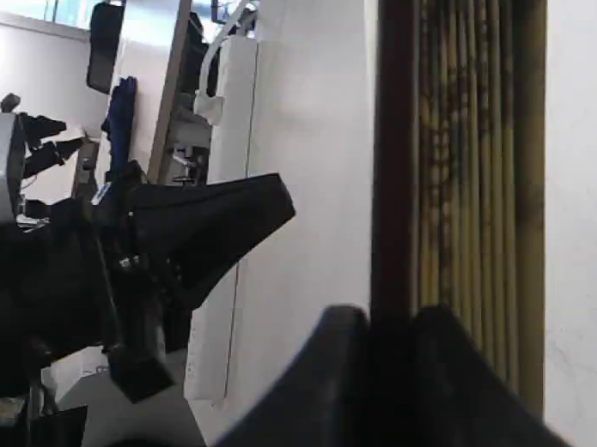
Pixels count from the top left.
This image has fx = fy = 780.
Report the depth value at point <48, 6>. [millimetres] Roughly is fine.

That's 3839 millimeters.

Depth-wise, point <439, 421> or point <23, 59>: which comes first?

point <439, 421>

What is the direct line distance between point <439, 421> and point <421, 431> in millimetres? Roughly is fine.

Straight line: 4 millimeters.

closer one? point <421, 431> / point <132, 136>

Closer: point <421, 431>

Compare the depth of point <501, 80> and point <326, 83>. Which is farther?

Point <326, 83> is further away.

